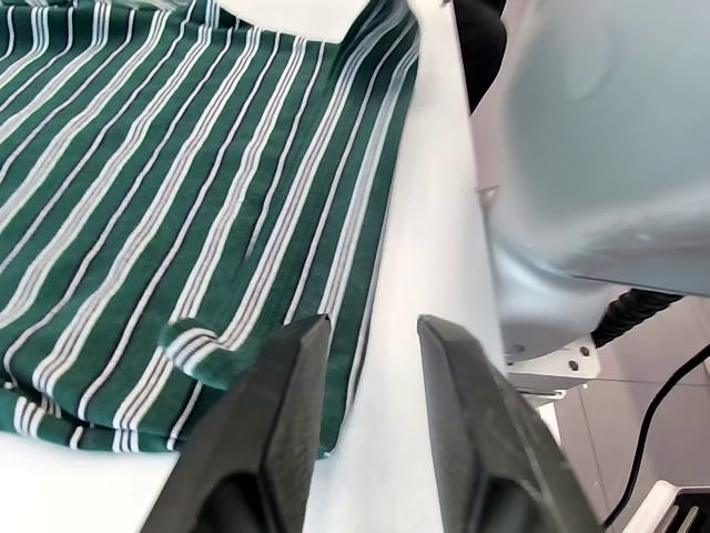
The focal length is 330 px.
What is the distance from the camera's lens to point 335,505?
134 millimetres

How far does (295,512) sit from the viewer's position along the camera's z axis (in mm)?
64

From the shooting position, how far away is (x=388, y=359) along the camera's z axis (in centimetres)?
16.6

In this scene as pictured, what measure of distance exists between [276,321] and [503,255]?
0.146 meters

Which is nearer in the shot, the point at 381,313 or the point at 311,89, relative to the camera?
the point at 381,313

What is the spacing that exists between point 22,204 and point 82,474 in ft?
0.480

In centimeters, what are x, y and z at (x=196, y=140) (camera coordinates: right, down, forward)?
(-10.9, -9.8, 22.0)

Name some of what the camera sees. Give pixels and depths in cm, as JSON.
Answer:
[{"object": "T-shirt", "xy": [168, 167], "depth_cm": 20.5}]

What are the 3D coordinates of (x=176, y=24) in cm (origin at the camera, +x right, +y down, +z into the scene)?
(-15.2, -21.6, 27.2)

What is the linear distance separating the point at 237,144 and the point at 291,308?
0.125m

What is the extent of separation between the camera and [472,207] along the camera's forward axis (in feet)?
0.750

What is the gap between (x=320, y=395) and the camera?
0.082m

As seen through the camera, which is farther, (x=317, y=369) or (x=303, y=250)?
(x=303, y=250)

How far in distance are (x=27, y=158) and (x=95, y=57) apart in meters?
0.112

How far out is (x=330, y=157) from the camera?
227mm

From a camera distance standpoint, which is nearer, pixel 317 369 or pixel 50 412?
pixel 317 369

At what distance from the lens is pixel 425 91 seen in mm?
282

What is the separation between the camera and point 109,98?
9.04 inches
